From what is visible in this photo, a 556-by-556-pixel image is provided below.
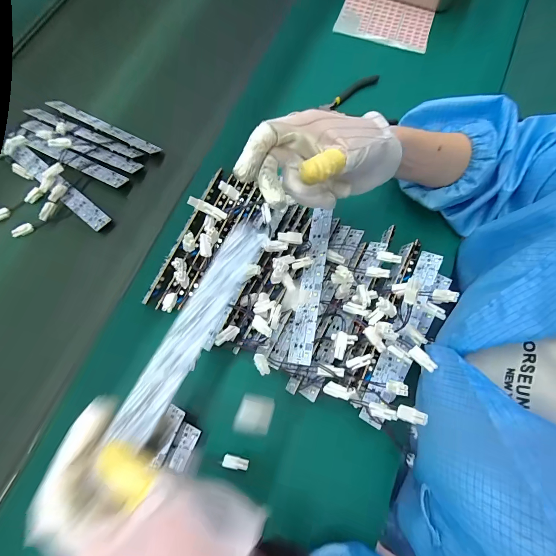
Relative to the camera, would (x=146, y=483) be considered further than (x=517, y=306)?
No

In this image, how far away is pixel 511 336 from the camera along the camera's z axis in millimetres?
199

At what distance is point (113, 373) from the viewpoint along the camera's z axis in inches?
18.52

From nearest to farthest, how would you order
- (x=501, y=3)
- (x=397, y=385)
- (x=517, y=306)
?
(x=517, y=306), (x=397, y=385), (x=501, y=3)

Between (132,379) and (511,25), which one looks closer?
(132,379)

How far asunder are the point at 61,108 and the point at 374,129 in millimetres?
455

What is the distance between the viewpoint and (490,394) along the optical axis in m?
0.18

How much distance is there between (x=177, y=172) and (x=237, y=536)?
44.7 centimetres

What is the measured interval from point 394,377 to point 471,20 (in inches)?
27.56

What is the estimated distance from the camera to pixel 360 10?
19.98 inches

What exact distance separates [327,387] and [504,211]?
28.3 centimetres

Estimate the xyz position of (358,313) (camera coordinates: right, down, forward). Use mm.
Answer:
(82, 36, 302)

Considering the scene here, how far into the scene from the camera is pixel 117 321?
1.647ft

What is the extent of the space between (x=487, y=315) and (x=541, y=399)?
0.06 metres

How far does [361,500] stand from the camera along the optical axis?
1.036 ft

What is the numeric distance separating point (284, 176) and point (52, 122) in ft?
1.28

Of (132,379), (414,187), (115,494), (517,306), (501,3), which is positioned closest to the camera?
(115,494)

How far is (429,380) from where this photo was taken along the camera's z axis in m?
0.26

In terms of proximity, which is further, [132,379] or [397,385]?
[132,379]

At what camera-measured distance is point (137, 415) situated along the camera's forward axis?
185 mm

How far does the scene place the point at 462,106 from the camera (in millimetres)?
346

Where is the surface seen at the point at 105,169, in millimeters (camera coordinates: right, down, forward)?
(-237, -150, 406)

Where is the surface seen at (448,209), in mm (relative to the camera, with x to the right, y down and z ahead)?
(214, -86, 369)
